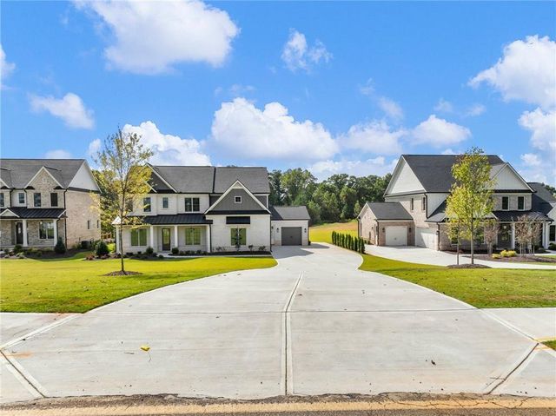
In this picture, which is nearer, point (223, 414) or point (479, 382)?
point (223, 414)

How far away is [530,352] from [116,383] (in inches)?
308

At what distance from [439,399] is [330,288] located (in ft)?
25.9

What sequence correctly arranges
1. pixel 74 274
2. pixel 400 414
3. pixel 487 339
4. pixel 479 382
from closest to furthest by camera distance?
pixel 400 414 < pixel 479 382 < pixel 487 339 < pixel 74 274

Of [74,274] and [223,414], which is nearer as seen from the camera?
[223,414]

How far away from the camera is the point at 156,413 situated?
16.5 ft

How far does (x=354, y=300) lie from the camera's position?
11.2m

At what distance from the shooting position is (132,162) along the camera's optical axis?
19953 mm

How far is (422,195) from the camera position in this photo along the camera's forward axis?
123 ft

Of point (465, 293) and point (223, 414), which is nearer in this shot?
point (223, 414)

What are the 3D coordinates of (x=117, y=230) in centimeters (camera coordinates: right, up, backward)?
(-1432, -202, -3139)

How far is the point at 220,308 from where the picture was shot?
10250mm

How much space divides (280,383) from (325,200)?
73076 mm

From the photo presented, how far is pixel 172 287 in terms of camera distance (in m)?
13.6

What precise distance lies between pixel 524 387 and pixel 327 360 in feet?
10.5

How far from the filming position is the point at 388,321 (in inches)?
352

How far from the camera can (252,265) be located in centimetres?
2355

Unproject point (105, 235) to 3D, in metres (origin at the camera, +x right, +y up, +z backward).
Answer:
(-23.11, -3.73, -47.09)

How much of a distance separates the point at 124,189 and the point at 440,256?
84.4ft

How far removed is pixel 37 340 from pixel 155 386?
379 centimetres

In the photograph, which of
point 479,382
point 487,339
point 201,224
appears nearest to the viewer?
point 479,382

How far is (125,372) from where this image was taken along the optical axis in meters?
6.25

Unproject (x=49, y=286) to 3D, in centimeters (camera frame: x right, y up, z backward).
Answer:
(-903, -308, -1386)
